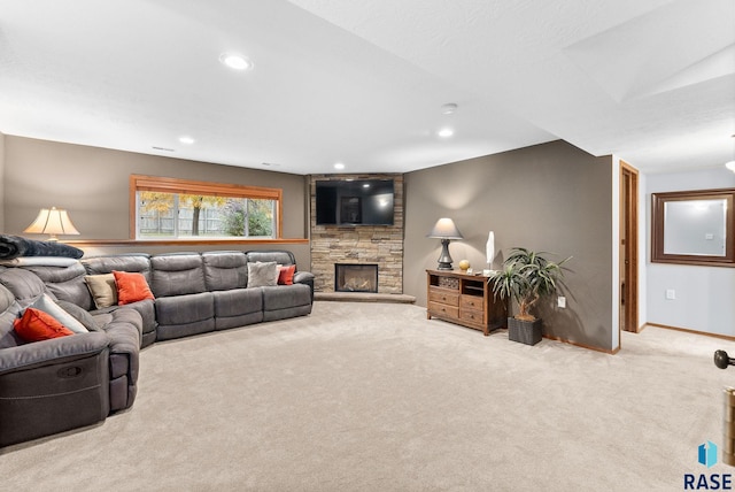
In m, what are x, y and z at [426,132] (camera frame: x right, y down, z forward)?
(0.64, -1.22, 3.58)

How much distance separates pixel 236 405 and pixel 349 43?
2.49 m

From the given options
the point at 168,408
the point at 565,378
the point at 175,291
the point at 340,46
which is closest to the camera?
the point at 340,46

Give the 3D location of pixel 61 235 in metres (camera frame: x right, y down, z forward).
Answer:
(-3.73, -0.13, 4.05)

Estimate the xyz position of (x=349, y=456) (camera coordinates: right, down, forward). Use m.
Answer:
(-0.10, 1.16, 1.83)

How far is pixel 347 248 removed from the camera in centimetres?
619

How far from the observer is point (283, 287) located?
4.76 meters

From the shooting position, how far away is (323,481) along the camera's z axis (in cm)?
166

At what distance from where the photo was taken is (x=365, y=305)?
5.70 metres

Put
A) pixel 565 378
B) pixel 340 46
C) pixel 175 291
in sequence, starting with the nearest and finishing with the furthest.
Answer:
1. pixel 340 46
2. pixel 565 378
3. pixel 175 291

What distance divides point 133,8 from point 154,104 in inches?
54.7

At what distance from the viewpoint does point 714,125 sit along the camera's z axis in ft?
8.31

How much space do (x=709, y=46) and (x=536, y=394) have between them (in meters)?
2.35

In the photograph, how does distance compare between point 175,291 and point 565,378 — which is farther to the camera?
point 175,291

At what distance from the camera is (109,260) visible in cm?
402

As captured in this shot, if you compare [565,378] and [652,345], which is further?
[652,345]

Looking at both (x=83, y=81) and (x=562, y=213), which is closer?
(x=83, y=81)

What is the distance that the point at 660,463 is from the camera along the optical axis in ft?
5.85

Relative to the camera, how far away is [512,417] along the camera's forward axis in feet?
7.27

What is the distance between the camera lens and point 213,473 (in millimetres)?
1709

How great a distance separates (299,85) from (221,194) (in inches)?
133

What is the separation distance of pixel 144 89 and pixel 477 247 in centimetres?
419

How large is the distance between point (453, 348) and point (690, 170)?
383 centimetres
